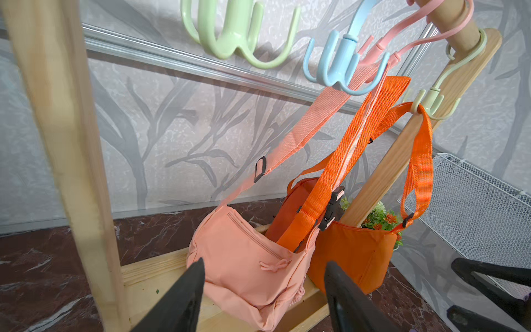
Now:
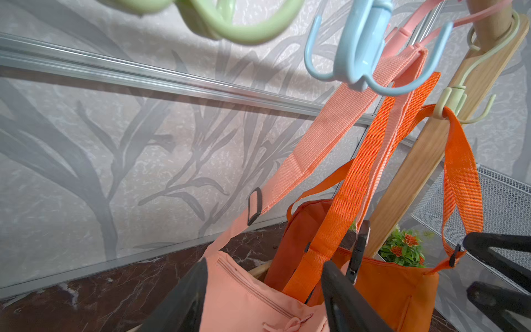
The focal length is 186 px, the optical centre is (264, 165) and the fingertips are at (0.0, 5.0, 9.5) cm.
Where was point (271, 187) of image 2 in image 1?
[274, 156]
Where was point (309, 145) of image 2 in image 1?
[303, 125]
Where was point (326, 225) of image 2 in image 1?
[314, 192]
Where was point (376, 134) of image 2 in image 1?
[358, 122]
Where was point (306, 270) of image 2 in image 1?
[296, 228]
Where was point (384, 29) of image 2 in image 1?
[353, 51]
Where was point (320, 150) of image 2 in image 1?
[310, 129]
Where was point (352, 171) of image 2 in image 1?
[338, 151]
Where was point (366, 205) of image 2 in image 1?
[344, 175]
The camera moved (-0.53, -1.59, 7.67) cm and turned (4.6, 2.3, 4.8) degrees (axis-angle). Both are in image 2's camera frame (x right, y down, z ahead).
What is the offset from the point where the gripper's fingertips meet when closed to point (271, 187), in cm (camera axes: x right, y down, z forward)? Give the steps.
Same point in image 1: (274, 156)
Lens distortion: small, but non-square pixels can throw off triangulation
Depth ≈ 22.6 cm
Right of the camera = (x - centre x) * depth / focal length = (271 - 264) * 22.6 / 186 = 0.9 cm
Down from the camera = (y - centre y) * depth / focal length = (187 - 165) * 22.6 / 186 = 2.7 cm
Offset = (right, down, depth) - fingertips = (0.9, 2.7, 22.6) - (0.0, 5.0, 9.5) = (0.9, -2.3, 13.1) cm
Between the fingers? no
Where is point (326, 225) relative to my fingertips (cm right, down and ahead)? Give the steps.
Same point in image 1: (314, 192)
Lens distortion: small, but non-square pixels can throw off triangulation
Depth ≈ 28.2 cm
Right of the camera ≈ 9.4 cm
Down from the camera ≈ 8.5 cm
Offset = (right, down, depth) - fingertips = (9.4, 8.5, 28.2) - (0.0, 5.0, 9.5) = (9.4, 3.5, 18.7) cm
Between the fingers? no
